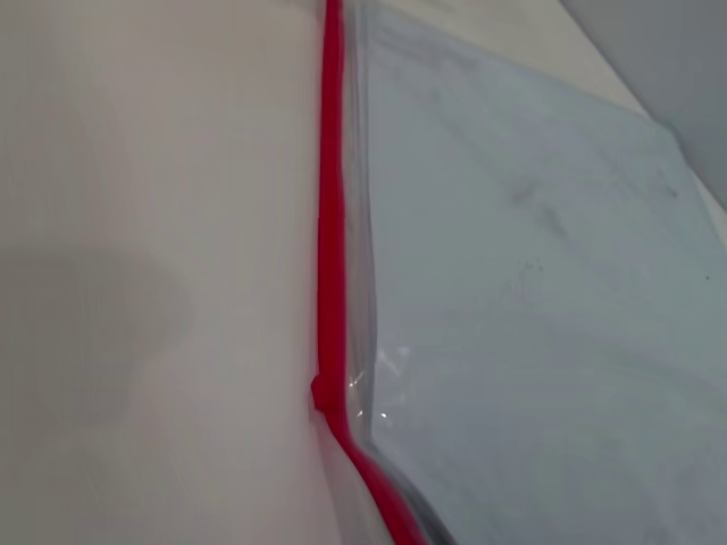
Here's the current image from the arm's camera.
Distance, the spot at (286, 428) to the spot at (183, 84)? Report lengths in cm. Answer in JSON. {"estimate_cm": 13.8}
depth from camera for the spot at (286, 428)
Report lengths in cm. Answer in JSON. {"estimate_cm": 21.2}
Depth to the spot at (9, 241), please. Report lengths in cm. Answer in JSON. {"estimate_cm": 20.1}
The spot at (551, 340) further away than the spot at (315, 382)? Answer in JSON. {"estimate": true}
Which of these is closer to the viewer: the spot at (131, 463) or the spot at (255, 260)? Answer in JSON. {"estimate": "spot at (131, 463)"}
